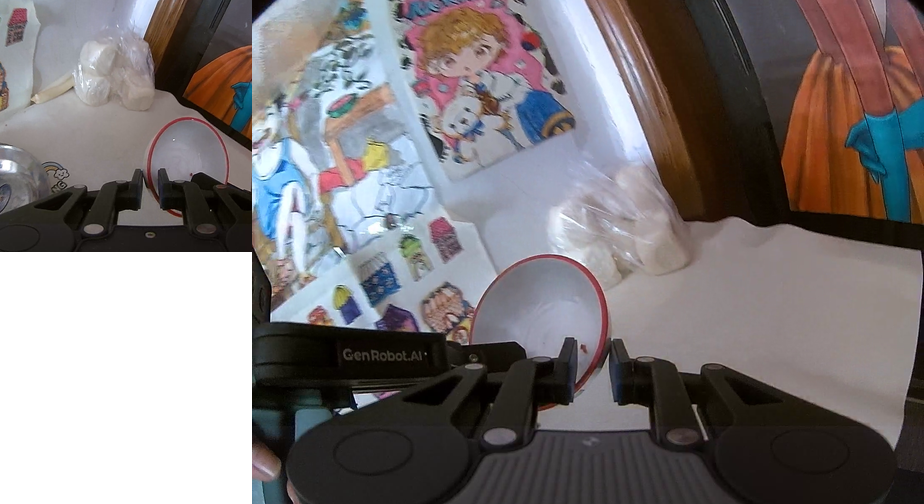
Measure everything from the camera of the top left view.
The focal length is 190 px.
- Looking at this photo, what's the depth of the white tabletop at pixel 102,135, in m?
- 0.379 m
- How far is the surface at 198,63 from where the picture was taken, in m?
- 0.711 m
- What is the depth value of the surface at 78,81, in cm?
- 40.0 cm
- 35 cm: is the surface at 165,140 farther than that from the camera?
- no
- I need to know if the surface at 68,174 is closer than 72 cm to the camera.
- yes
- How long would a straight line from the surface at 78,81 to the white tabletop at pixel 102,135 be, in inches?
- 5.1 in
